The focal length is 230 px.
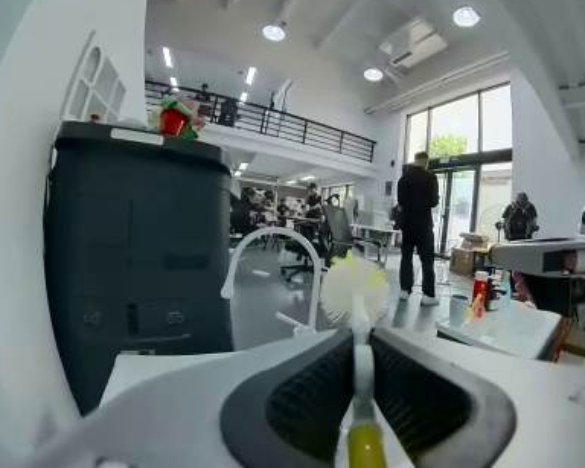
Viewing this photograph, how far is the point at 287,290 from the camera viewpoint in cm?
257.4

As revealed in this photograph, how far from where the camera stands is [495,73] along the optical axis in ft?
9.346

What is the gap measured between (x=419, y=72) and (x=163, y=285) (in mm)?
6431

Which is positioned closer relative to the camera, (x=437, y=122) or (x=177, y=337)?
(x=177, y=337)

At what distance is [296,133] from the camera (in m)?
5.796

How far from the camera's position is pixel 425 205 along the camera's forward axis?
2.051m

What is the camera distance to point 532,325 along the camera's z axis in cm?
63.5

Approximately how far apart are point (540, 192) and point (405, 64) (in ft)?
14.486

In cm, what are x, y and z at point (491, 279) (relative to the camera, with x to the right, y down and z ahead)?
(91.3, 23.8, 81.9)

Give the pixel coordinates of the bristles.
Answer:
(355, 287)

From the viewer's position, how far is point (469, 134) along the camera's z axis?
3949mm

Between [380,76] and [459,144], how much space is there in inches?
104.27

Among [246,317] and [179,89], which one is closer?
[246,317]

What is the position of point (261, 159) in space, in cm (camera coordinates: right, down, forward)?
(-84.2, -189.1, 586.9)

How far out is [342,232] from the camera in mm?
2253

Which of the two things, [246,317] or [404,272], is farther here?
[404,272]

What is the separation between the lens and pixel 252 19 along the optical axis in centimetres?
426.5

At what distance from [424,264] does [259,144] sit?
4.713m
